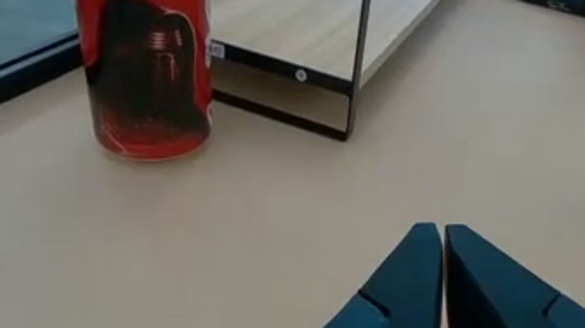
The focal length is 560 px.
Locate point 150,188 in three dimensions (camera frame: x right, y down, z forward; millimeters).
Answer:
(-76, 13, 324)

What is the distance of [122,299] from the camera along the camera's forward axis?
25.6cm

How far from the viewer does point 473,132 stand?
398mm

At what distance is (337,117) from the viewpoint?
0.375m

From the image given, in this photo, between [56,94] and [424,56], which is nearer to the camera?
[56,94]

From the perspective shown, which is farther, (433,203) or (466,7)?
(466,7)

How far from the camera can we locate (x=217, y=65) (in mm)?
404

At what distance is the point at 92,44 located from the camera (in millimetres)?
294

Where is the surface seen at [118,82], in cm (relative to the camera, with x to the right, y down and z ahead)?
(-8.6, -4.2, 30.3)

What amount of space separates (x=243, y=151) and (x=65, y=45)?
0.544ft

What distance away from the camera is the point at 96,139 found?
33.8 cm

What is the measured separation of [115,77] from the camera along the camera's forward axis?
0.302 meters

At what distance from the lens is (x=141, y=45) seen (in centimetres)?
29.0

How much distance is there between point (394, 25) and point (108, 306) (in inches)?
11.65

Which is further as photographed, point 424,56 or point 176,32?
point 424,56

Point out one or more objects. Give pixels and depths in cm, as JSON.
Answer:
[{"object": "red can", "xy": [144, 39], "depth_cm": 28.7}]

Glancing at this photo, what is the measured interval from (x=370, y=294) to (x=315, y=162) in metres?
0.282

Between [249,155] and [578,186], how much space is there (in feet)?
0.714
